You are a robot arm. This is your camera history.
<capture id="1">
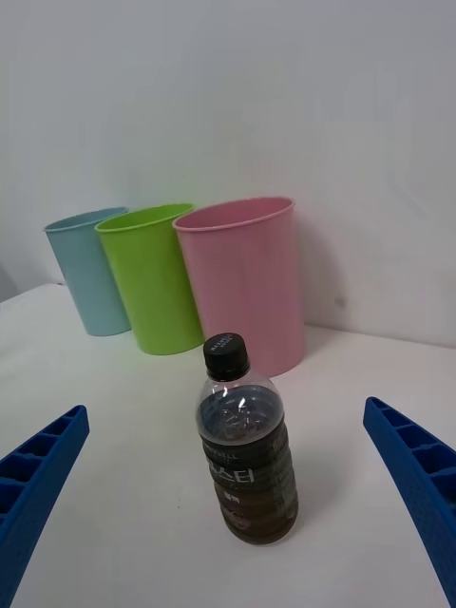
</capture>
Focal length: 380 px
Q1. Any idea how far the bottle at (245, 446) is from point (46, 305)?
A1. 0.854 m

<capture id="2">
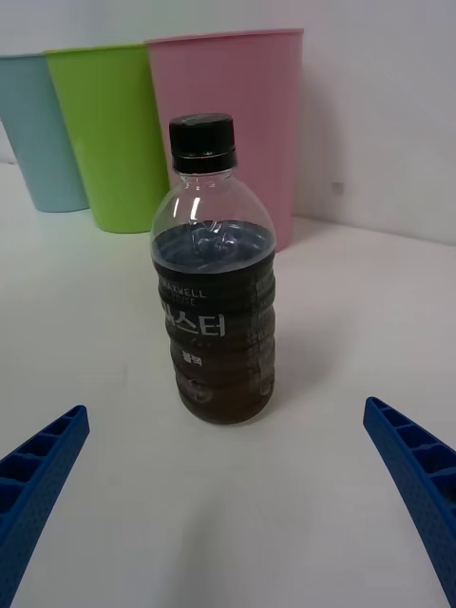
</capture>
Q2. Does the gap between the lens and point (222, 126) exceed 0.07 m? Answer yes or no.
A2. yes

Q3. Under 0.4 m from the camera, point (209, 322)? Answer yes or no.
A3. yes

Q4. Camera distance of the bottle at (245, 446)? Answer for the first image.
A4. 0.261 m

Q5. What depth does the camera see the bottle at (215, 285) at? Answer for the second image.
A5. 0.180 m

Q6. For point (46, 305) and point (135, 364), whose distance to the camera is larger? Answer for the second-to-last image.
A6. point (46, 305)

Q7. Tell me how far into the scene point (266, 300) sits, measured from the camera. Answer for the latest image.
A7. 0.203 m

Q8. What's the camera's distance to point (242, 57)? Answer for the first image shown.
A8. 0.499 m

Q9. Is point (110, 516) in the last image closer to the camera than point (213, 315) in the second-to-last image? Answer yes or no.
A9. yes

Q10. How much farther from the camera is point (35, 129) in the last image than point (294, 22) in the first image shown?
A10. 0.085 m

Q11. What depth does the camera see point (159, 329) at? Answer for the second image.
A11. 0.338 m

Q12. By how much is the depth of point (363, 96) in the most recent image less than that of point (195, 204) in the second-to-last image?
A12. 0.239 m

